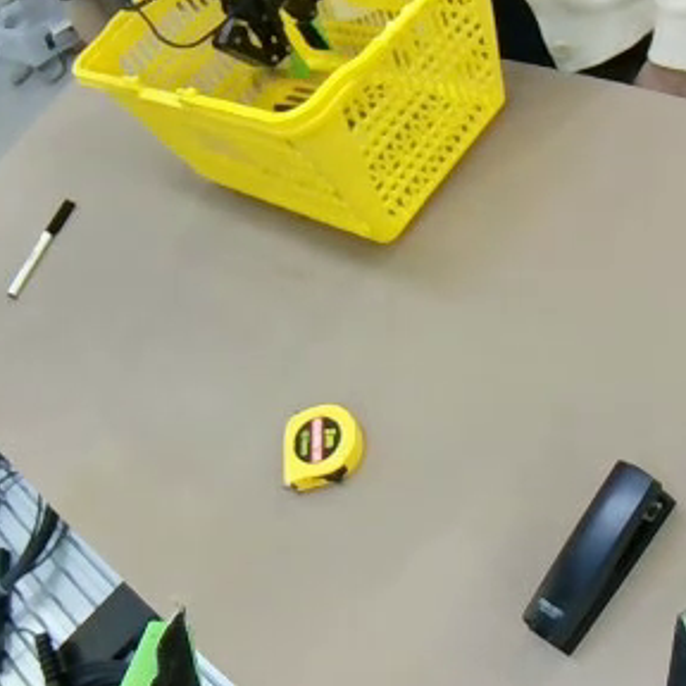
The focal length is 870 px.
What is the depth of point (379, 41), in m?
0.573
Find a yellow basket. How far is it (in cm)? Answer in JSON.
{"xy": [346, 144], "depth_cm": 61.1}
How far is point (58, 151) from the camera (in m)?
1.052
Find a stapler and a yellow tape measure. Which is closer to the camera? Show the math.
Stapler: at (632, 506), depth: about 48.8 cm
Yellow tape measure: at (325, 446), depth: about 62.8 cm
Depths: 48.8 < 62.8
Closer to the camera: stapler
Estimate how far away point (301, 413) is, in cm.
67.7
